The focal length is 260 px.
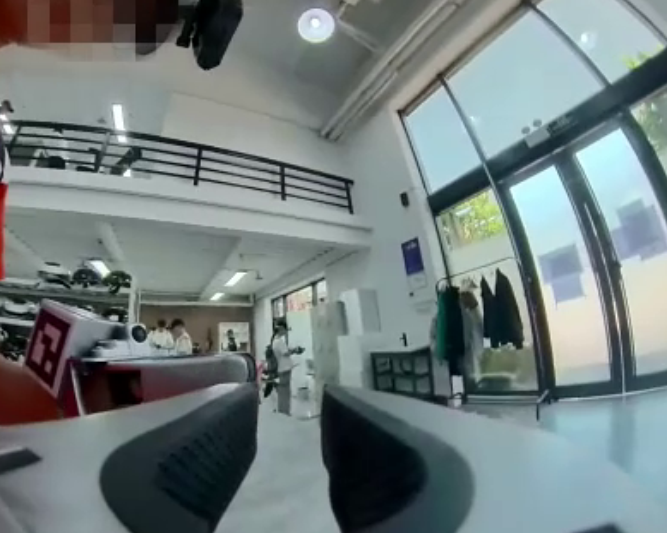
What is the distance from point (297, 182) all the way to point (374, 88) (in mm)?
1721

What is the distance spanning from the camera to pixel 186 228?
7.960 feet

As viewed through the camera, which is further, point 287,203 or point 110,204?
point 287,203

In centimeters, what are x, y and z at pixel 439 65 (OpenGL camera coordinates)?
(142.9, 249.1, -268.8)

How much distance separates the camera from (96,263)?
2.643m

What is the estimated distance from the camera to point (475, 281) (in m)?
2.437

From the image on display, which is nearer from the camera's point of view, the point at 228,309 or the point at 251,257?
the point at 251,257

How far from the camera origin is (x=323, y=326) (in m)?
3.794

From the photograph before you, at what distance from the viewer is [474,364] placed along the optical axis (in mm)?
2319

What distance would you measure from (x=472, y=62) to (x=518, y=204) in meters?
1.858

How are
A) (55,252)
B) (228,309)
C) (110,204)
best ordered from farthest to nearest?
1. (228,309)
2. (55,252)
3. (110,204)

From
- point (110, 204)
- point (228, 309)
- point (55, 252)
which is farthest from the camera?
point (228, 309)

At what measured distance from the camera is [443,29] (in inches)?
92.97

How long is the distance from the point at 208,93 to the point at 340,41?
2.157 meters

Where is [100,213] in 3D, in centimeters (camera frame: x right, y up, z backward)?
(-221.4, 49.2, -184.7)

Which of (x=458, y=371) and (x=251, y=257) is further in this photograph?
(x=251, y=257)

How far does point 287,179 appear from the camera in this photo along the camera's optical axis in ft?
11.083

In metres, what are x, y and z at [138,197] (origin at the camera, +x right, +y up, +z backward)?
(-1.936, 0.677, -2.082)

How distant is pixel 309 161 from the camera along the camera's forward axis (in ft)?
11.952

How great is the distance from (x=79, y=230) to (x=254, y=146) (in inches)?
101.74

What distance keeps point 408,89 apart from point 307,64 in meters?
1.692

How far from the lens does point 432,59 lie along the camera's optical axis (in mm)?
2589

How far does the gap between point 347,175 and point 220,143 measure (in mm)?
1996
